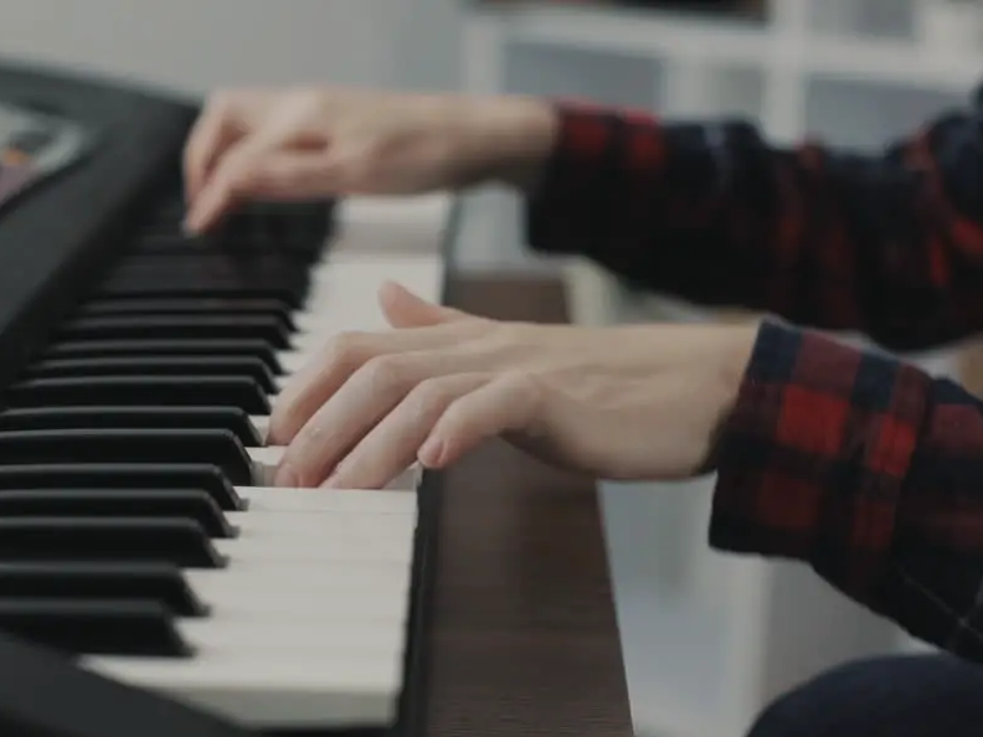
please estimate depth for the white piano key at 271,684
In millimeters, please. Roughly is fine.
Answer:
approx. 637 mm
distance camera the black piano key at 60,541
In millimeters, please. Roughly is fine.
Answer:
approx. 706 mm
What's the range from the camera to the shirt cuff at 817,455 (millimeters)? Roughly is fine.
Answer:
approx. 825 mm
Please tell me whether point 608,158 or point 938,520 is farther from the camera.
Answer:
point 608,158
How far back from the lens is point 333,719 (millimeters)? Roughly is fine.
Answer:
approx. 634 mm
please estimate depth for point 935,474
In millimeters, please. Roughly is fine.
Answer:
approx. 825 mm
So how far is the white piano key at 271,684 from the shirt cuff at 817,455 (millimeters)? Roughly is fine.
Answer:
approx. 251 mm
